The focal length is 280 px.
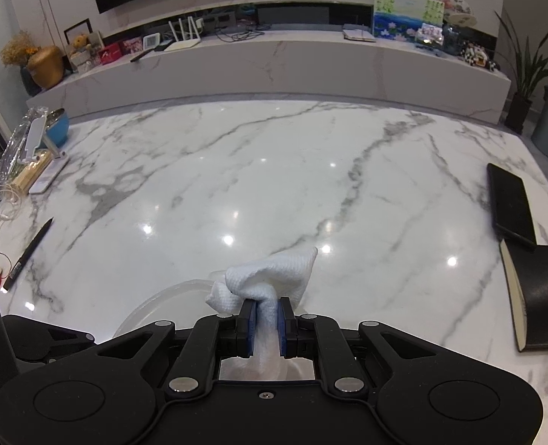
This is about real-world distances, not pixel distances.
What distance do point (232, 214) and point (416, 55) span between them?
1.25 meters

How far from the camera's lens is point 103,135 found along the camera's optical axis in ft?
1.60

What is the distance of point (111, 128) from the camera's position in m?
0.50

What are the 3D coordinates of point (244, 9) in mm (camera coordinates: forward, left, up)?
(1211, 153, 1168)

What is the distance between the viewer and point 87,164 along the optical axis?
1.399 feet

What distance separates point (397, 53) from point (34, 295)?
1451mm

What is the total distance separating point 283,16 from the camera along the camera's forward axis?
124.0cm

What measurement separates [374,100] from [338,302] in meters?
1.29

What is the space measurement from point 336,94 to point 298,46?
0.31 metres

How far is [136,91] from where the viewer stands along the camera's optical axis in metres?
1.39

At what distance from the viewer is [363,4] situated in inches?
42.00

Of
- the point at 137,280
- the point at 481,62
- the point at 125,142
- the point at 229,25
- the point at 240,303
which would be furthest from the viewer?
the point at 229,25

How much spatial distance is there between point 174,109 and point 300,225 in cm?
38.7

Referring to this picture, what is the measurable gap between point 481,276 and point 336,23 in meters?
1.51

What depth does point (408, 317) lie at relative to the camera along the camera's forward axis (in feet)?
0.73

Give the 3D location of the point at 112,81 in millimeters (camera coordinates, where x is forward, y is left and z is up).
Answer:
(1340, 958, 862)

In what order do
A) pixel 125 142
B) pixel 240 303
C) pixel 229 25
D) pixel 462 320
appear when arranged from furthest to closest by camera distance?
pixel 229 25 → pixel 125 142 → pixel 462 320 → pixel 240 303

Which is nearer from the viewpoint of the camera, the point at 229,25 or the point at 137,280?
the point at 137,280

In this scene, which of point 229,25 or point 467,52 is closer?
point 467,52

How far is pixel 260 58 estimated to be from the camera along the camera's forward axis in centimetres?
118.8

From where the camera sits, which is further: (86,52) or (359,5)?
(86,52)

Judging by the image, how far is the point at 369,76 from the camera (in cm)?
115.3

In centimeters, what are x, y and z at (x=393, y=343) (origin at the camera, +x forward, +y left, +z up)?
(7.7, -3.7, -3.7)
